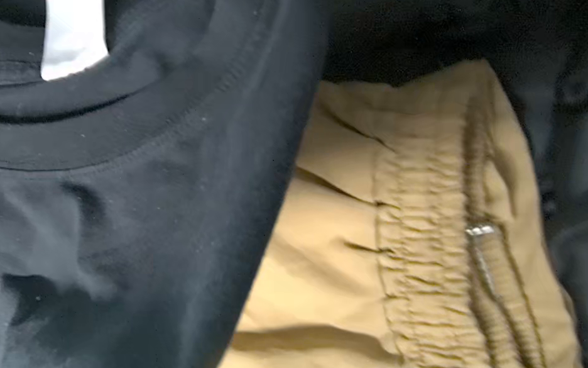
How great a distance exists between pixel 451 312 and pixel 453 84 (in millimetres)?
117

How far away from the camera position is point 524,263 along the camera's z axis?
0.823ft

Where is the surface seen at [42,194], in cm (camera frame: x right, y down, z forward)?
(-8.6, 0.3, 13.0)

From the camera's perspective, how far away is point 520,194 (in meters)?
0.26

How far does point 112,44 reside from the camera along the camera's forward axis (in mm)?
150

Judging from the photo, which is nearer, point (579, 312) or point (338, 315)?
point (579, 312)

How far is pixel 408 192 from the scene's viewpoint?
26.2 cm

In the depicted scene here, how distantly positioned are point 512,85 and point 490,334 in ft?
0.41

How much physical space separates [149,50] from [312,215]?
0.15m

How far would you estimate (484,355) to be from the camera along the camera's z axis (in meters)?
0.24

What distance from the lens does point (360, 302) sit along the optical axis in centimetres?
26.9

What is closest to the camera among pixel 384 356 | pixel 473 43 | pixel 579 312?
pixel 579 312

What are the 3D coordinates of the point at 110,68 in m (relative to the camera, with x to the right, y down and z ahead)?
(-0.068, -0.041, 0.148)

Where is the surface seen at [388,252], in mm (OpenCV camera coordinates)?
(48, 36, 265)

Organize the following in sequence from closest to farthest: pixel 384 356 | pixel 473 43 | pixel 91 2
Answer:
pixel 91 2
pixel 384 356
pixel 473 43

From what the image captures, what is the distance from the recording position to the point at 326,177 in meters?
0.28

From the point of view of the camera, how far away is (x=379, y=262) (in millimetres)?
266

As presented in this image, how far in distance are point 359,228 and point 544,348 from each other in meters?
0.09

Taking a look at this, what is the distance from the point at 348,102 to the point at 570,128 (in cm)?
10.2

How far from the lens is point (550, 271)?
0.24 m

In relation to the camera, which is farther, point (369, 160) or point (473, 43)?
point (473, 43)

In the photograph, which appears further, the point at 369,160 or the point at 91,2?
the point at 369,160

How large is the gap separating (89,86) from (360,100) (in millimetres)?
182
